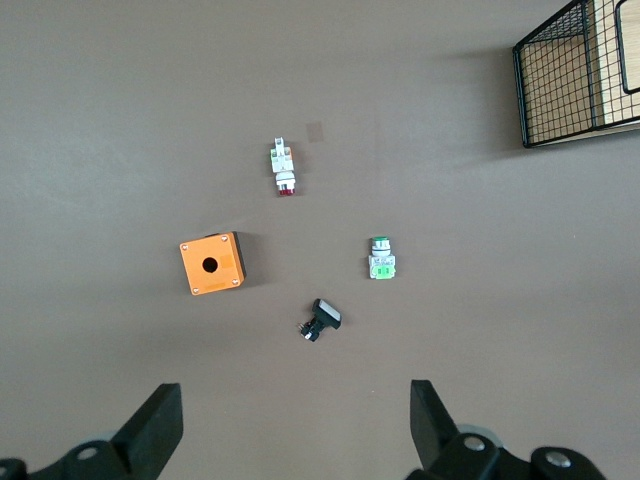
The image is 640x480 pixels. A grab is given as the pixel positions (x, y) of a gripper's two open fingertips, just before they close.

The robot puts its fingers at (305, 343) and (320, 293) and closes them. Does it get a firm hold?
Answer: Yes

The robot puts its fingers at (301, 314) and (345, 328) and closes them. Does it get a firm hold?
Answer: Yes

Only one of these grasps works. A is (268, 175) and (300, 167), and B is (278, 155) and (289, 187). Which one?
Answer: A

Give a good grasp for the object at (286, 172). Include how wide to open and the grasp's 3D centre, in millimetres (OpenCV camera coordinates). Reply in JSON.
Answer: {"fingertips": [[267, 170], [299, 163]], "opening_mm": 49, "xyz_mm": [-60, -118, 592]}

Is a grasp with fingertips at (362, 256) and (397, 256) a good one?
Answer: Yes

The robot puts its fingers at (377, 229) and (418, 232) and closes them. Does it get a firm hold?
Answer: No

